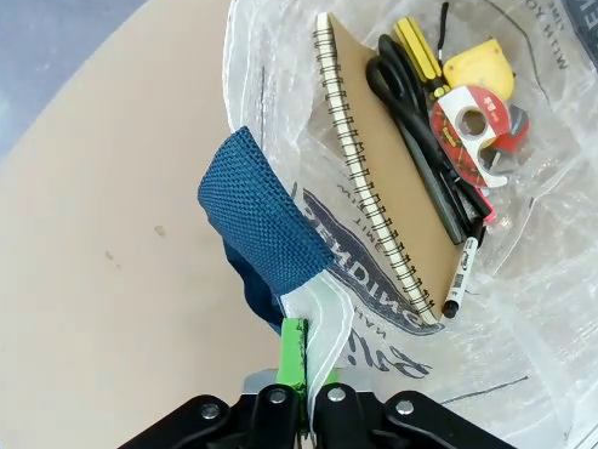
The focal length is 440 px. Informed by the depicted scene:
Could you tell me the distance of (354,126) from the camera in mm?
260

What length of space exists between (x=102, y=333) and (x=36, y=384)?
0.12m

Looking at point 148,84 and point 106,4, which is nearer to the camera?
point 148,84

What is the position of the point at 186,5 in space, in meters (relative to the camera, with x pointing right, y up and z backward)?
(-0.115, 0.218, -0.393)

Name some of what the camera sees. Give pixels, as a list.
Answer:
- brown spiral notebook (394, 176)
- yellow tape measure (479, 66)
- pen (461, 285)
- red tape dispenser (479, 126)

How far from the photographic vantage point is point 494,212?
14.05 inches

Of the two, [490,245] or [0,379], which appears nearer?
[490,245]

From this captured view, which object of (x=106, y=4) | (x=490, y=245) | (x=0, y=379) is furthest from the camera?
(x=106, y=4)

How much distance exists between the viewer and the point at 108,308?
0.40 metres

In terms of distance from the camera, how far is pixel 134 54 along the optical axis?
0.40 m

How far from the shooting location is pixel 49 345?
1.330ft

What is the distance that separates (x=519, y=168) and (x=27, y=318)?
1.695 ft

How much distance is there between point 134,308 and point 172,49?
9.94 inches

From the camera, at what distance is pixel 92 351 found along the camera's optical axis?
0.40 metres

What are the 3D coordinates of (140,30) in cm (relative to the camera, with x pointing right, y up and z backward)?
(-16.2, 19.5, -39.5)

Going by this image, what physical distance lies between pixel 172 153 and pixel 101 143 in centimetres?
7.9

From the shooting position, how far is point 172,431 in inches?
3.69

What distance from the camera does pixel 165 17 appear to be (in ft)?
1.29
